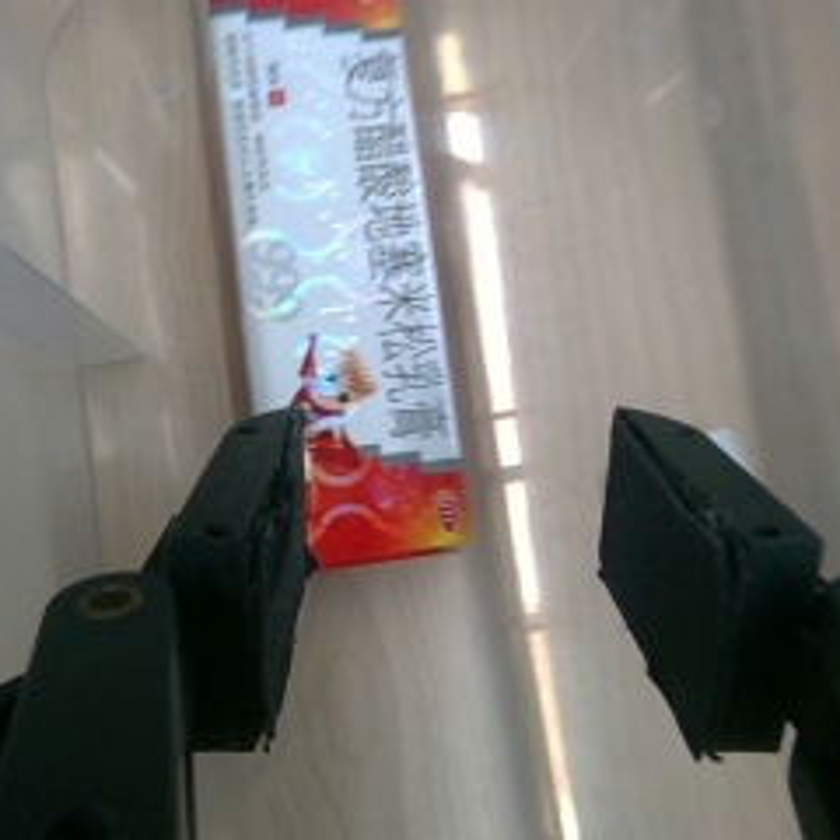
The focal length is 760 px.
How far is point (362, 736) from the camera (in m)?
0.174
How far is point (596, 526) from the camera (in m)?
0.182
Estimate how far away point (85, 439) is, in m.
0.175
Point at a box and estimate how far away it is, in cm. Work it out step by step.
Position in the image: (341, 306)
Opposite edges: (238, 289), (432, 263)
Size in pixels = √((432 − 238)² + (289 − 263)²) = 196 px
Actual size ≈ 4.0 cm
Distance from the camera = focal length × actual size ÷ size in pixels = 760 × 4.0 ÷ 196 = 15.5 cm
